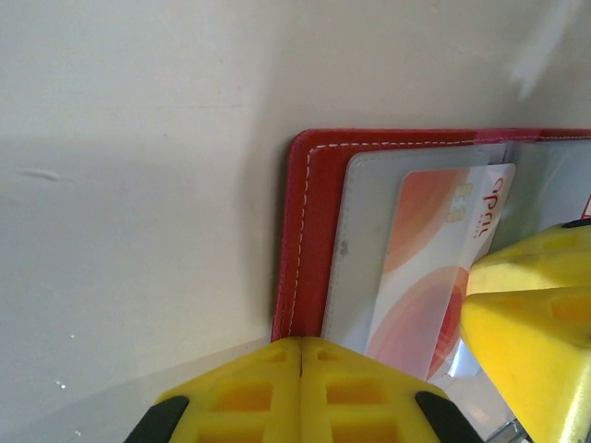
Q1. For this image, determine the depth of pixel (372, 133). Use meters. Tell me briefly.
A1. The camera sees pixel (372, 133) at a depth of 0.080 m.

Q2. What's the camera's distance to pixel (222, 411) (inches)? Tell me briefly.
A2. Along the camera's viewing axis, pixel (222, 411) is 2.5 in out.

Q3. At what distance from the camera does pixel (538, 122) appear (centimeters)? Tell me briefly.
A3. The depth of pixel (538, 122) is 12.4 cm.

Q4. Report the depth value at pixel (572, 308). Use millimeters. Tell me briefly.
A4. Pixel (572, 308) appears at a camera distance of 88 mm.

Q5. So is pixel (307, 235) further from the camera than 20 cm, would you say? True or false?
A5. false

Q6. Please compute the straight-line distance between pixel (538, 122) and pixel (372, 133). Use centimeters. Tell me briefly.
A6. The 3D distance between pixel (538, 122) and pixel (372, 133) comes to 8.2 cm.

